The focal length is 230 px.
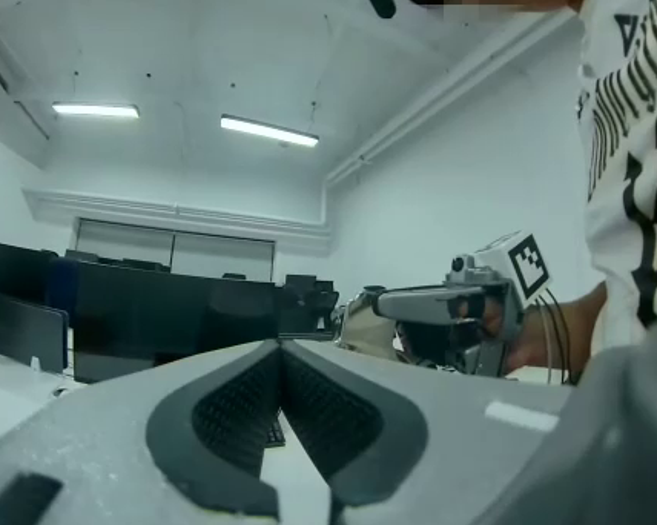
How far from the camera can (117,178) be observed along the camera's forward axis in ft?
8.50

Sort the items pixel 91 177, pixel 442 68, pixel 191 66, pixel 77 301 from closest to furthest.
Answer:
1. pixel 77 301
2. pixel 191 66
3. pixel 442 68
4. pixel 91 177

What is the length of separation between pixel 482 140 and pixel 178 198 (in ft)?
13.42

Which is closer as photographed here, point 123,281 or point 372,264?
point 123,281

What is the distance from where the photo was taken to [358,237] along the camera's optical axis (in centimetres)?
364.1

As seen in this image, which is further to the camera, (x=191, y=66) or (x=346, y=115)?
(x=346, y=115)

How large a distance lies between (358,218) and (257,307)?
10.395ft

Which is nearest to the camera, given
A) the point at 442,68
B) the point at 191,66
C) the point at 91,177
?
the point at 191,66

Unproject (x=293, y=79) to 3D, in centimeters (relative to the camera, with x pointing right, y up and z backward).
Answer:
(-31.9, 214.7, -219.9)

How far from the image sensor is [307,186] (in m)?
4.14

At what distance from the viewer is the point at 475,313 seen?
0.21 m

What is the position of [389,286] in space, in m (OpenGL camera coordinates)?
(0.779, -0.310, -3.034)

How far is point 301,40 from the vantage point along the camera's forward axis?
5.583 feet

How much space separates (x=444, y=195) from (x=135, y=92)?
4049 mm

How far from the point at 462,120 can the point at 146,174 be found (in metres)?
4.44

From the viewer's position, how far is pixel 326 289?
11.457ft

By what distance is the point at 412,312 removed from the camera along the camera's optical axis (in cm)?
21.8

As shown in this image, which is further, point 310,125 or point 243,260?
point 243,260

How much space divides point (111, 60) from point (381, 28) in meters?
3.04

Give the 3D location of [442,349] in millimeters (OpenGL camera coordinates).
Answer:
(121, -91, -238)

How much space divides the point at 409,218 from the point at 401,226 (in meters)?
0.15

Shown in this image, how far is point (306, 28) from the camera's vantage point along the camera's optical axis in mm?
1566

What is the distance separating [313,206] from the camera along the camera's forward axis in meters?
4.20
